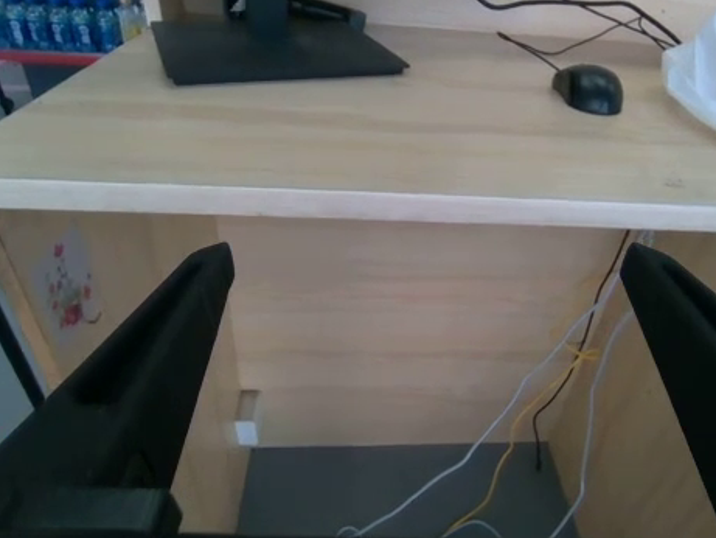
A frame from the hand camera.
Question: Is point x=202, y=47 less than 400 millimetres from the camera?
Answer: No

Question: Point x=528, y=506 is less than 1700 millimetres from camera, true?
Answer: Yes

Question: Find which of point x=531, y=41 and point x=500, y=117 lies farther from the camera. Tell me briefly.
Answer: Comparing how far point x=531, y=41 and point x=500, y=117 are from the camera, the farther is point x=531, y=41.

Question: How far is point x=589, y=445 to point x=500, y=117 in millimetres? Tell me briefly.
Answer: Taking depth into account, point x=589, y=445 and point x=500, y=117 are 901 millimetres apart.

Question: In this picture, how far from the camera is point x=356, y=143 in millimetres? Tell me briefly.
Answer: The camera sees point x=356, y=143 at a depth of 376 millimetres.

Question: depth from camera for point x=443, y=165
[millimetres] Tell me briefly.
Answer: In this image, the depth of point x=443, y=165 is roughly 349 millimetres.

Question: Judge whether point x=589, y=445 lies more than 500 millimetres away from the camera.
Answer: Yes

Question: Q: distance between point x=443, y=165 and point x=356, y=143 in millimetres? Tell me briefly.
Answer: Point x=443, y=165 and point x=356, y=143 sit about 68 millimetres from each other.

